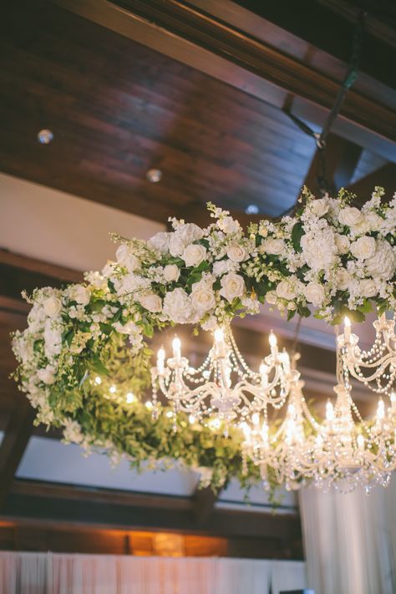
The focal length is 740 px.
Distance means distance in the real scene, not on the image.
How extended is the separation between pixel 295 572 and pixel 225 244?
6937 millimetres

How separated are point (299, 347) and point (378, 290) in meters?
3.83

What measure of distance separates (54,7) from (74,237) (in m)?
1.87

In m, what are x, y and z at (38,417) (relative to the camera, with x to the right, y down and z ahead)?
(-0.96, 0.72, 4.43)

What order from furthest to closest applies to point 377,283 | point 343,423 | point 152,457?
point 152,457
point 343,423
point 377,283

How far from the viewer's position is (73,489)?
788cm

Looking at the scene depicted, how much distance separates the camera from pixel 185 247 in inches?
128

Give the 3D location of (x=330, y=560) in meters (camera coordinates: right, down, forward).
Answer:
(1.60, 3.17, 8.88)

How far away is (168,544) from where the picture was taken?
889 centimetres

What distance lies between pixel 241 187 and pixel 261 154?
38cm

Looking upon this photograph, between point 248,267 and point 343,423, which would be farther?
point 343,423

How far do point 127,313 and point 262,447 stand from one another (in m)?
2.06

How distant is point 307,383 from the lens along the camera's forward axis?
7746 mm

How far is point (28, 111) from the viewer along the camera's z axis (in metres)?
5.22

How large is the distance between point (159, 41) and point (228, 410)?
6.51 feet

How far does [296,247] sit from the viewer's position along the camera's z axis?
318 centimetres

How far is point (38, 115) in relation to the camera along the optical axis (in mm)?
5270

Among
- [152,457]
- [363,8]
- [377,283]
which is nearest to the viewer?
[377,283]

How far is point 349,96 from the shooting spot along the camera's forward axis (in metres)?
4.06

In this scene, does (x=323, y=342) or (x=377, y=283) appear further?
(x=323, y=342)

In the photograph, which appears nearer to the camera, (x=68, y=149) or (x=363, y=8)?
(x=363, y=8)

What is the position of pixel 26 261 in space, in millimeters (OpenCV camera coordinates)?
(-1265, -265, 5422)

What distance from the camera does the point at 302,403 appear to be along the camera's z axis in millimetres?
5363
